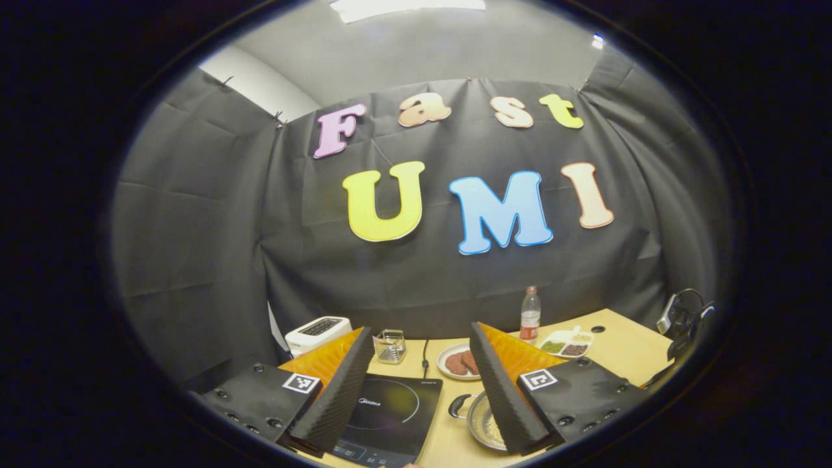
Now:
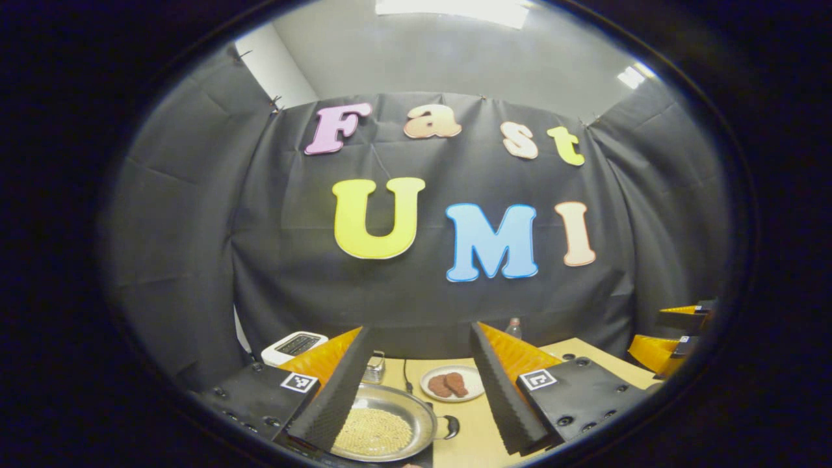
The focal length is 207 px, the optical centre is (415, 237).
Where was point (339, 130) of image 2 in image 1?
[340, 132]
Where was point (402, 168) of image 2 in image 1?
[402, 155]
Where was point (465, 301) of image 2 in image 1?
[482, 274]
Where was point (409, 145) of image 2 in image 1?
[406, 133]
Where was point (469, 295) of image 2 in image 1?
[485, 267]
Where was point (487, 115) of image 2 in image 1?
[476, 94]
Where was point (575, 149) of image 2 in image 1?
[571, 113]
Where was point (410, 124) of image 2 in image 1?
[403, 115]
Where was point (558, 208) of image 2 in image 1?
[564, 170]
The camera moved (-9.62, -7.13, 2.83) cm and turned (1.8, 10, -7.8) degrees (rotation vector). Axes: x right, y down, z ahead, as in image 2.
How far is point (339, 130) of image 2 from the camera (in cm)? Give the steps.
Match in image 1: (340, 132)
Lens distortion: too large to triangulate
Depth by eye: about 85.8 cm
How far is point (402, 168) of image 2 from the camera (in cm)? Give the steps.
Match in image 1: (402, 155)
Lens distortion: too large to triangulate
Depth by eye: about 80.4 cm
